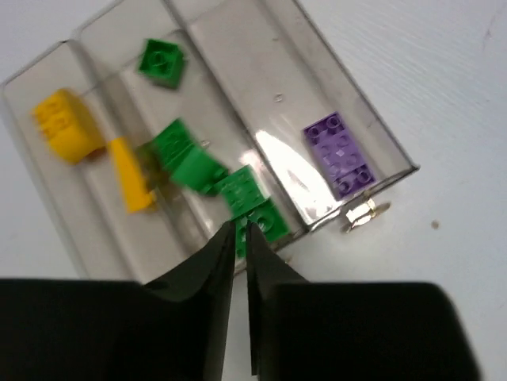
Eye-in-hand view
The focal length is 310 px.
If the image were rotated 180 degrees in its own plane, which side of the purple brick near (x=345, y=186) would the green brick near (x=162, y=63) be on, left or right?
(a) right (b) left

(a) right

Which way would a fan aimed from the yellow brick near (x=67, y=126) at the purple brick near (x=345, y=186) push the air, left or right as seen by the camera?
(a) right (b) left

(a) right

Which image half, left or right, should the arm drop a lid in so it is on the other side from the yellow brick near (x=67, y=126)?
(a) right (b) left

(a) right

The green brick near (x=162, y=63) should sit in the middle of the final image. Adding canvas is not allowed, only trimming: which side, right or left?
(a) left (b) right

(b) right

